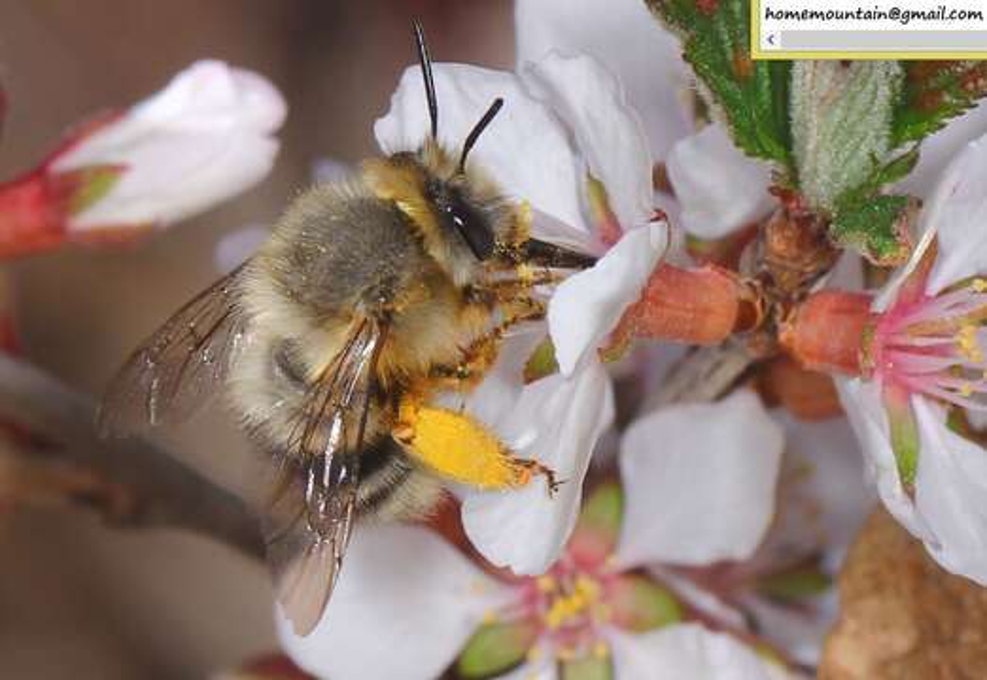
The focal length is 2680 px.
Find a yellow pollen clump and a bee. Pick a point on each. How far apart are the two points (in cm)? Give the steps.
Yellow pollen clump: pixel (460, 448), depth ~ 8.1 cm
Bee: pixel (356, 352), depth ~ 7.7 cm
Gap in the image plane ~ 0.4 cm
Depth gap = 8.1 - 7.7 = 0.4 cm
Distance = sqrt(gap in the image plane**2 + depth gap**2) = sqrt(0.4**2 + 0.4**2) = 0.6 cm
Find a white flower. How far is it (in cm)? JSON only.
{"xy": [579, 210], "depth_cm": 8.1}
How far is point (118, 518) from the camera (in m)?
0.10
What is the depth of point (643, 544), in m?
0.09
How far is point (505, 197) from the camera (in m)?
0.08
